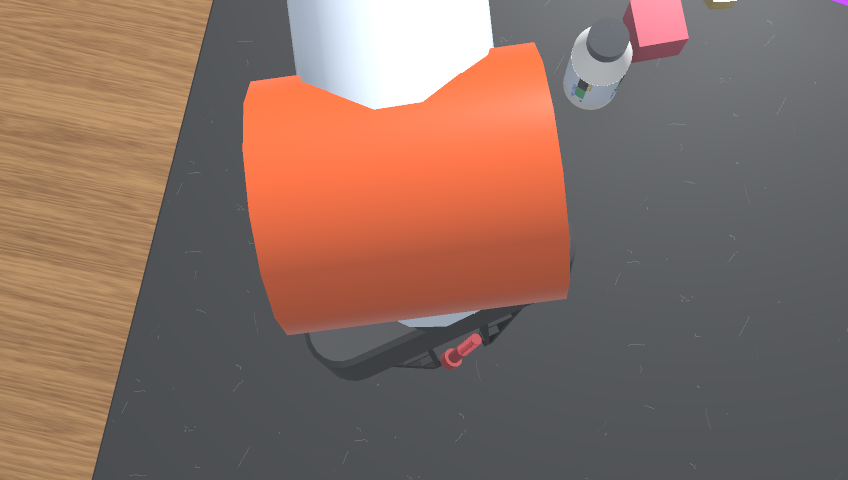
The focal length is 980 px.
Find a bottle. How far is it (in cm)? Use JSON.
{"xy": [598, 64], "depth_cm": 72.7}
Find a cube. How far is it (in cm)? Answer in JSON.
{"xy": [655, 28], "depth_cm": 78.6}
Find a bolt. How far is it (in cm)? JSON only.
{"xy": [459, 352], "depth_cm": 60.9}
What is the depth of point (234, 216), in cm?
82.1
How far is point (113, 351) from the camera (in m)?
1.70
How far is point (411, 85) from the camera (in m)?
0.29
